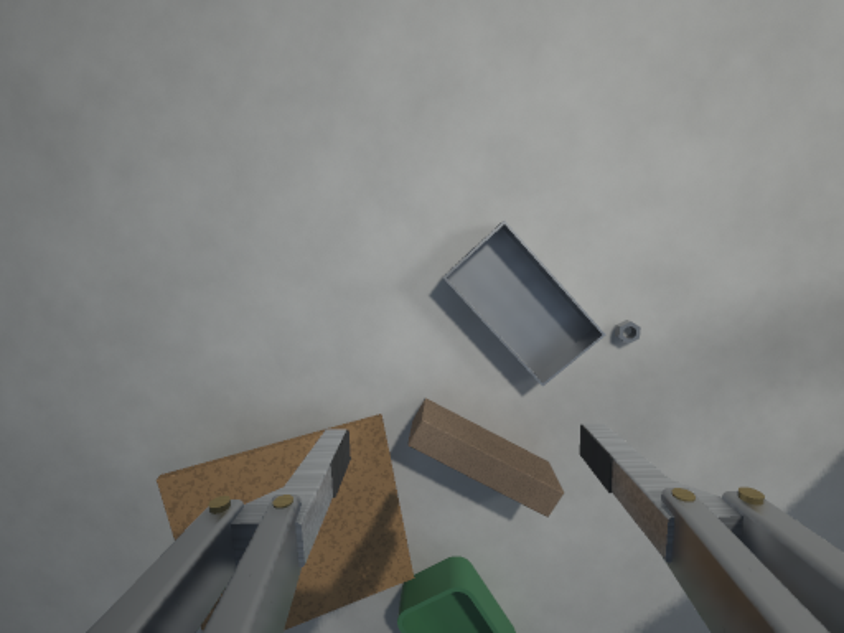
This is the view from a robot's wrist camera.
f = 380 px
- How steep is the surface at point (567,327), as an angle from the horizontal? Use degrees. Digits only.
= 0
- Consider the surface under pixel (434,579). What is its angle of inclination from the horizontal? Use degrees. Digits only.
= 90
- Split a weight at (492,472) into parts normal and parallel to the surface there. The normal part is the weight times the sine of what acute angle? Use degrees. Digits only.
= 90
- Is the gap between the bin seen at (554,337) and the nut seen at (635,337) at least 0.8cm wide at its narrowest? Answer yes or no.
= Yes
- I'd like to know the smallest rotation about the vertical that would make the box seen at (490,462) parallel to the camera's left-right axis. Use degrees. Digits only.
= 27
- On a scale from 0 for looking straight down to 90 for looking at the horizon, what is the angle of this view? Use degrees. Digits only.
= 10
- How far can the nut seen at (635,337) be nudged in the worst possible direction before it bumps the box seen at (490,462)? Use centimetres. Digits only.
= 12.2
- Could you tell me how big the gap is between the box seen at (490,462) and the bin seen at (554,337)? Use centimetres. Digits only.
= 6.1
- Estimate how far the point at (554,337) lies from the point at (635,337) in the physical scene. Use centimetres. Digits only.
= 6.2
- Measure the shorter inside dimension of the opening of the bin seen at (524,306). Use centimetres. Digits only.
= 5.9
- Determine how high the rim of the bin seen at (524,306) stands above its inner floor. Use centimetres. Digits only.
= 2.2
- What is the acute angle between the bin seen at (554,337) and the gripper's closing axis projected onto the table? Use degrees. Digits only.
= 49
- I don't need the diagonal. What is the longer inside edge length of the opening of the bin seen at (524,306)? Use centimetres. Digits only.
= 11.3
